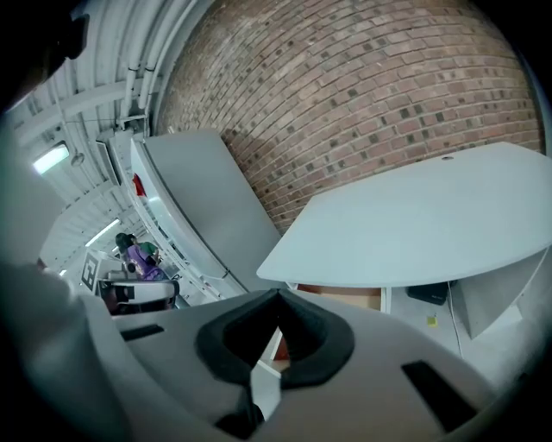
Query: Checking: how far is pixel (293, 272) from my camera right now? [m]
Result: 0.321 metres
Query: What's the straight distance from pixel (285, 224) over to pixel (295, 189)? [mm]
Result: 319 millimetres
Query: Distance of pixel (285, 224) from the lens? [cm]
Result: 105.5 centimetres
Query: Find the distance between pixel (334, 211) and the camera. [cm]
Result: 48.1 centimetres
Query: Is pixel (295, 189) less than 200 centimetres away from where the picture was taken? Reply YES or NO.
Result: YES
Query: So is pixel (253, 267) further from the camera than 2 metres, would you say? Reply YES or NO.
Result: NO
